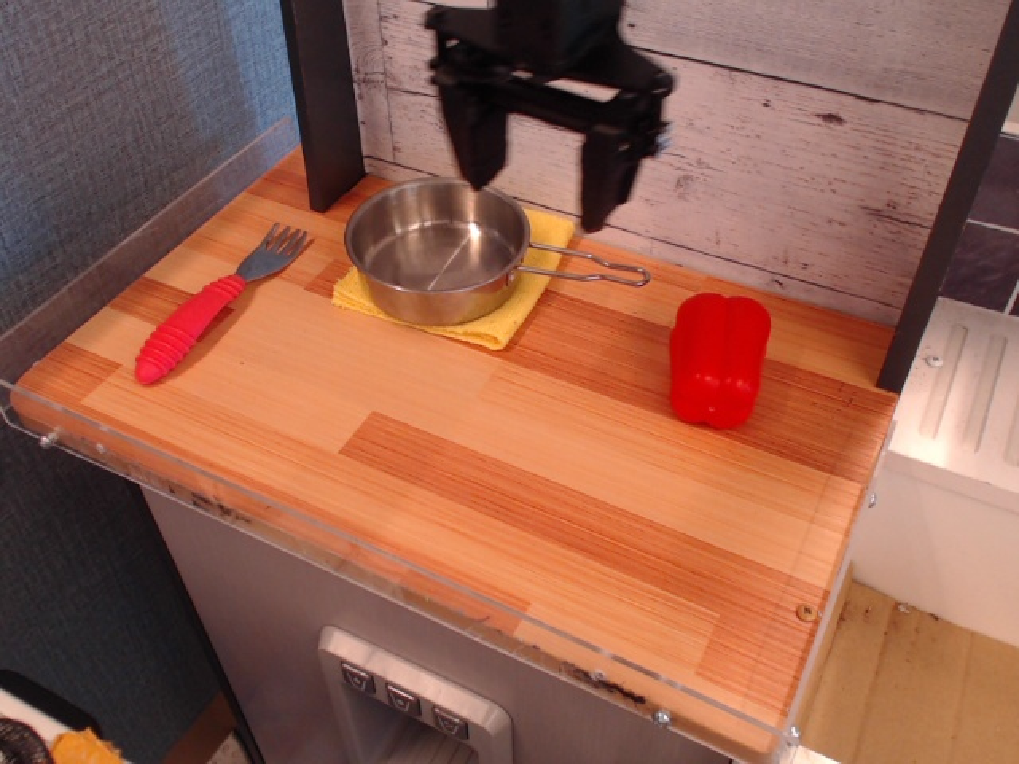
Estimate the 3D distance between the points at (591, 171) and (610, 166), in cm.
0.9
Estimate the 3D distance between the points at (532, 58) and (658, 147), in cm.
5.5
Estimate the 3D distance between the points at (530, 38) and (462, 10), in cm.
4.7
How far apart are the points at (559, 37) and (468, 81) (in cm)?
5.1
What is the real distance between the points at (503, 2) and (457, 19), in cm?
3.7
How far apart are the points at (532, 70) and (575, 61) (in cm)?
1.6
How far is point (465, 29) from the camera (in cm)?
36.0
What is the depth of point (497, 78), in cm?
37.0
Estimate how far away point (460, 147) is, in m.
0.388
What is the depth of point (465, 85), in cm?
36.7
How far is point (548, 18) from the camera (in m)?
0.326
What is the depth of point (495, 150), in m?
0.404
